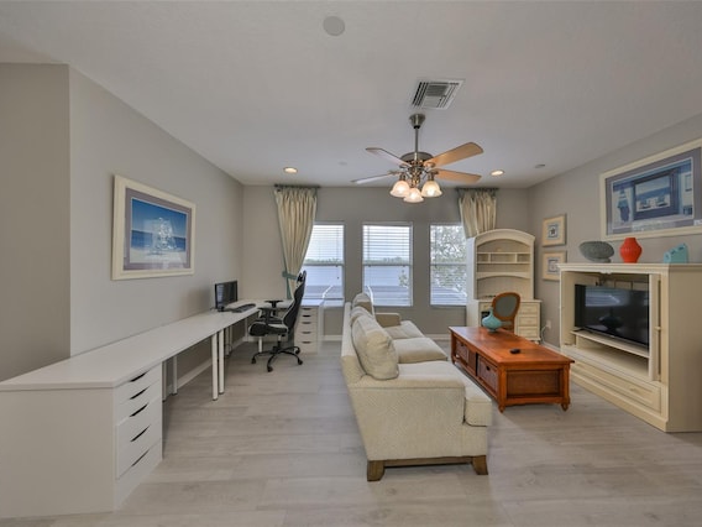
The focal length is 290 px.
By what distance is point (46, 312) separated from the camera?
1.99 meters

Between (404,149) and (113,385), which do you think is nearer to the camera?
(113,385)

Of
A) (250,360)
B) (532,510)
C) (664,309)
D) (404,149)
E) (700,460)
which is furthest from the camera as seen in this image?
(250,360)

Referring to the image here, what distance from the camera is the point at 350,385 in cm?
181

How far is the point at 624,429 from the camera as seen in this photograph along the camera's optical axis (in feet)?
7.22

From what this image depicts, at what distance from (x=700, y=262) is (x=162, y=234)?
15.9 ft

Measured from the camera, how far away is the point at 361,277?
4911 mm

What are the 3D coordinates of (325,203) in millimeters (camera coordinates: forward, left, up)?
(4880, 403, 1005)

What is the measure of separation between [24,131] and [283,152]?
1.99 meters

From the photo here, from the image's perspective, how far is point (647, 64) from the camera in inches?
68.4

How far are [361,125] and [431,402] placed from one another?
7.69ft

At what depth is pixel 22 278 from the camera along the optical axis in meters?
1.98

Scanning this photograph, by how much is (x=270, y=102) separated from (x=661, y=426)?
403 centimetres

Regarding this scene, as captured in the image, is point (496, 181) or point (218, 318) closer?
point (218, 318)

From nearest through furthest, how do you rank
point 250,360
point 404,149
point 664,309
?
point 664,309 → point 404,149 → point 250,360

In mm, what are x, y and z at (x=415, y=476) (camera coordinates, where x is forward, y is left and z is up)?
(1797, -415, -1341)

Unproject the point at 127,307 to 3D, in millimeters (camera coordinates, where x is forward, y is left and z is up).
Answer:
(2480, 1813, -359)

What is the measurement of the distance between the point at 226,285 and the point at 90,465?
8.19 ft

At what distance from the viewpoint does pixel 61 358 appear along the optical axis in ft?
6.51

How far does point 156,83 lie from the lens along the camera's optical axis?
2141 mm

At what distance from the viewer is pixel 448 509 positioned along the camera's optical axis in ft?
5.08

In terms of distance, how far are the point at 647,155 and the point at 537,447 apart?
3.03m

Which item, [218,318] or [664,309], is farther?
[218,318]
